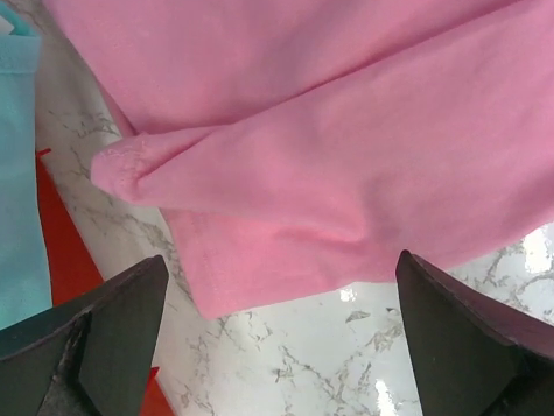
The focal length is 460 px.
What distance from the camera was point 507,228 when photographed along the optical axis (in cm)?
23.3

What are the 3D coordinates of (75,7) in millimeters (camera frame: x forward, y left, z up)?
(220, 97, 96)

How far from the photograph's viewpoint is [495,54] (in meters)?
0.204

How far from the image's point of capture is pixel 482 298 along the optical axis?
104 mm

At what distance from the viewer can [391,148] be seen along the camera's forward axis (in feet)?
0.740

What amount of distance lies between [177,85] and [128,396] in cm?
15.6

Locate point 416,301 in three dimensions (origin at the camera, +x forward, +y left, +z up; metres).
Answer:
(0.129, -0.040, -0.026)

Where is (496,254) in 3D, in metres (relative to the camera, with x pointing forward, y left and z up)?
(0.240, -0.116, -0.025)

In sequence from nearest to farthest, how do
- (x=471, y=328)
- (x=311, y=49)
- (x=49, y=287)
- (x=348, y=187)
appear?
(x=471, y=328) → (x=49, y=287) → (x=311, y=49) → (x=348, y=187)

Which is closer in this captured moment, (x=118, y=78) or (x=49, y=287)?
(x=49, y=287)

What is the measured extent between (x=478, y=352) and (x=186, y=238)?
0.624 ft

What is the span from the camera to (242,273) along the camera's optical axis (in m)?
0.261

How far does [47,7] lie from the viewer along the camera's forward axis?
221 mm

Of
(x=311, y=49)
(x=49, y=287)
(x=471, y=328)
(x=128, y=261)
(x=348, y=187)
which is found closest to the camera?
(x=471, y=328)

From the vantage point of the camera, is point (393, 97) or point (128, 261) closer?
point (393, 97)

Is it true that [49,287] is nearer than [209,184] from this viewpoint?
Yes

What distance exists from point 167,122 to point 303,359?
161 mm

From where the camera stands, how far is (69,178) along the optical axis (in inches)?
9.99

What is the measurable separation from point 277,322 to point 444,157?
0.133 meters

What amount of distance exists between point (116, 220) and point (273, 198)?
9.2cm

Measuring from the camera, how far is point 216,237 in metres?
0.254

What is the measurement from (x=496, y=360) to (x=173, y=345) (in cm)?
24.0

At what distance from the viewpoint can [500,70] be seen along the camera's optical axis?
8.11 inches
